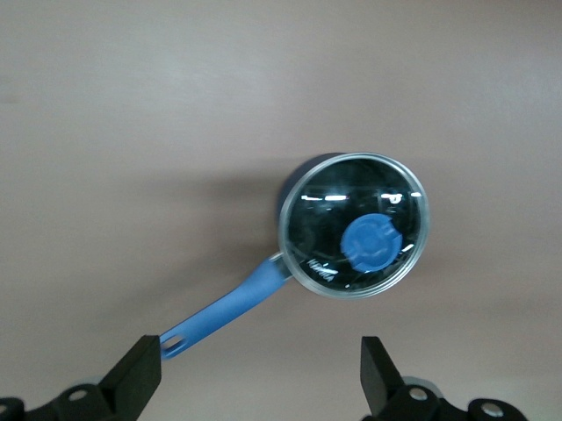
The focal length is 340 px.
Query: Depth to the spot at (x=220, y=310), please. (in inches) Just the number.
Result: 14.5
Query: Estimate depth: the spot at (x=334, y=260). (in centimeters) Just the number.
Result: 41.5
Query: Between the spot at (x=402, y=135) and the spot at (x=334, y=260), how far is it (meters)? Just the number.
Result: 0.190
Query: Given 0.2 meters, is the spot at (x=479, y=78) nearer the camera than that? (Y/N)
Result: N.
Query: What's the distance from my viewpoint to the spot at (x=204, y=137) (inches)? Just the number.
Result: 16.3
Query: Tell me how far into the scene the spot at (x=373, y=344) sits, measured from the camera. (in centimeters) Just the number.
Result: 14.0
